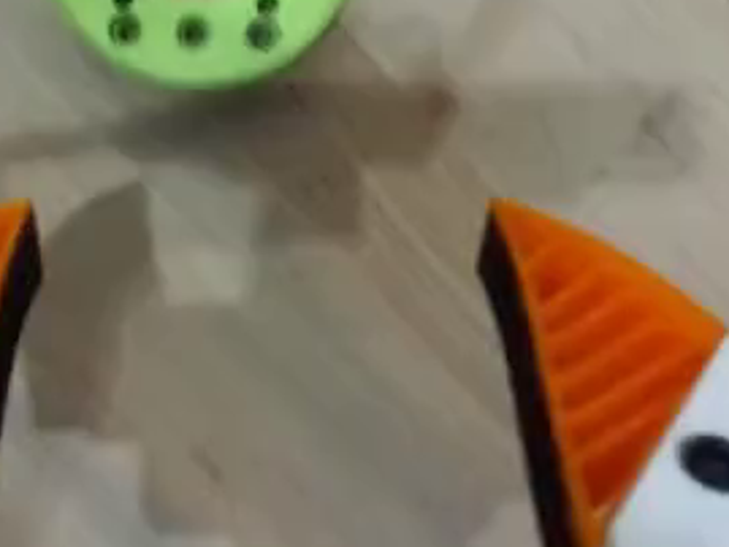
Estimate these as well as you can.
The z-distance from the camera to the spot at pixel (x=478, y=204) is 11.9 inches.
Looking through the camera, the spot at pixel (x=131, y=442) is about 11.9 inches away.
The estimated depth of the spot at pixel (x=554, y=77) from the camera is 11.8 inches.
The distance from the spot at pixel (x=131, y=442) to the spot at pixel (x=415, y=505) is 3.5 inches.
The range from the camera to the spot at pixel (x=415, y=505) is 12.4 inches.
